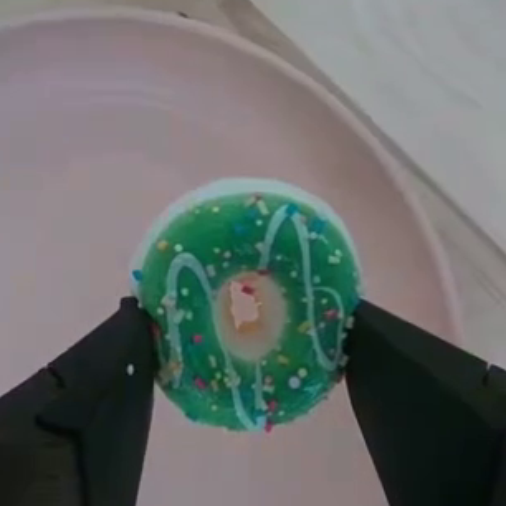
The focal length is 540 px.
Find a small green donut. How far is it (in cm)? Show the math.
Location: (245, 262)
Opposite edges: (246, 179), (246, 429)
Size in pixels = 429 - 179 = 250 px
Actual size ≈ 4.6 cm
Depth = focal length * actual size / size in pixels = 540 * 4.6 / 250 = 9.9 cm
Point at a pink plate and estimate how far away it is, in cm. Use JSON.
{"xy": [9, 162], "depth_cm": 16.0}
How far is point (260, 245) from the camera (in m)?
0.096
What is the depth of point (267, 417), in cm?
9.9
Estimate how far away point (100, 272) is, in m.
0.159
